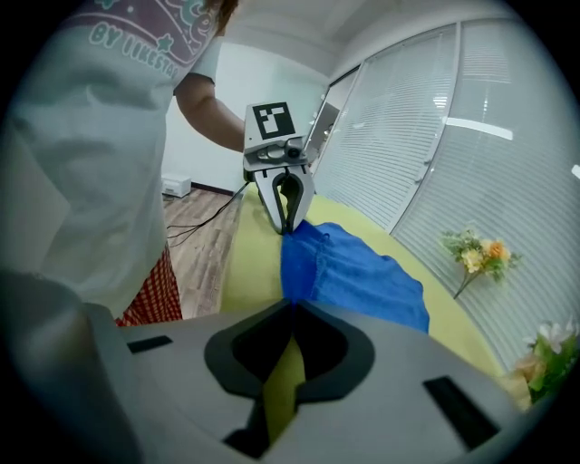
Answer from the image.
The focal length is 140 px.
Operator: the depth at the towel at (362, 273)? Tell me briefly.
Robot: It's 17.4 cm away.
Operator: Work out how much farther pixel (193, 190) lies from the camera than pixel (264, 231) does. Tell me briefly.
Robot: It's 160.8 cm farther away.
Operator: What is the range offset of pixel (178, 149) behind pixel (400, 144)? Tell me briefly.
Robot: Around 96.6 cm, I think.
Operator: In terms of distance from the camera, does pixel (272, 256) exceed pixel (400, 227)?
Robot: no
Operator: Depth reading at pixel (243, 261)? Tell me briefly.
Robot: 13.5 cm, roughly.
